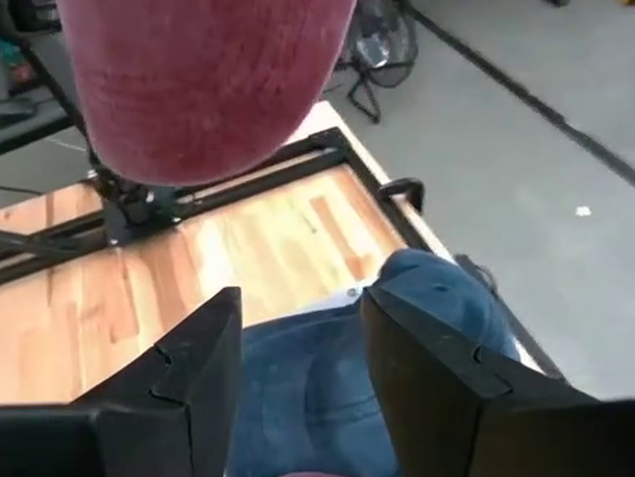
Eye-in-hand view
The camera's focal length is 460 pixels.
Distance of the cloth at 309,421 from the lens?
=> 13.6 inches
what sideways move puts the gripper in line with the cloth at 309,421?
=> right by 0.9 inches
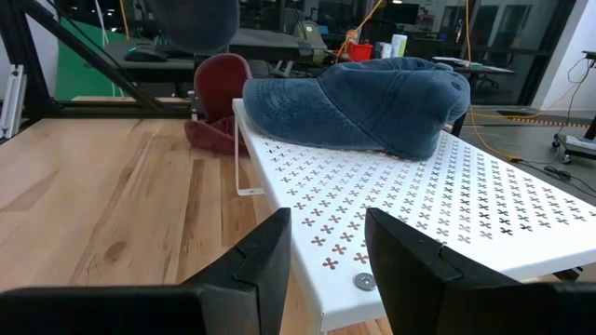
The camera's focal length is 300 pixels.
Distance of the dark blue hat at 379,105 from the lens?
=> 9.9 inches
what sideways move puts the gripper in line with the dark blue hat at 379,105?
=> right by 2.1 inches
